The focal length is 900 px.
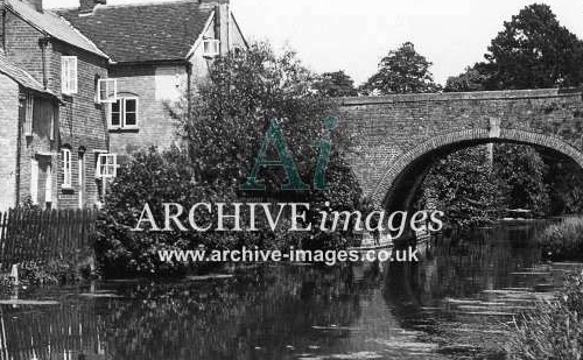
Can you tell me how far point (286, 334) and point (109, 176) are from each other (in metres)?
19.0

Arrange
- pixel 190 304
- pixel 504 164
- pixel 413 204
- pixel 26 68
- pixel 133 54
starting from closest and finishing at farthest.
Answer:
pixel 190 304, pixel 26 68, pixel 133 54, pixel 413 204, pixel 504 164

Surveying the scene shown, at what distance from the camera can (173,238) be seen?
71.9 ft

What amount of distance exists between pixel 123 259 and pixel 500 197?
37026 mm

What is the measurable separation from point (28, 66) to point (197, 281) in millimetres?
9888

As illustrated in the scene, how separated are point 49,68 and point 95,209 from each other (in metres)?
6.60

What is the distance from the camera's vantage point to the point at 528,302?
1655cm

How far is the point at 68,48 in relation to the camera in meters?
28.4

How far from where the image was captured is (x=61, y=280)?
67.8 ft

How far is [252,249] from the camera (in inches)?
1042

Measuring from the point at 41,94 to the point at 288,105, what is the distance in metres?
7.64

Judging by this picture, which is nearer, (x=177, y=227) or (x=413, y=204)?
(x=177, y=227)

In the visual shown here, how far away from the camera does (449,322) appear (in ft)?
46.8

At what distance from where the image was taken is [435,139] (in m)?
32.3

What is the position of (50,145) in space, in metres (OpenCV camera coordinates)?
(-7.12, -1.03, 26.56)

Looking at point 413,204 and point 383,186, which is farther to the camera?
point 413,204

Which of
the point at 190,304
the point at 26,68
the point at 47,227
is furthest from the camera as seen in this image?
the point at 26,68

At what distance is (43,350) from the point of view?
11277 mm

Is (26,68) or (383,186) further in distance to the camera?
(383,186)

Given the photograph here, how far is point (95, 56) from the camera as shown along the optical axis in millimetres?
30369

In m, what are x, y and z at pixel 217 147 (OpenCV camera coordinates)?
(-2.29, -1.01, 27.81)

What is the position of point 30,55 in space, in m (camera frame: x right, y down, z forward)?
(-7.86, -3.76, 27.15)

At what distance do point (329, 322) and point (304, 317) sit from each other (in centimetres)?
66
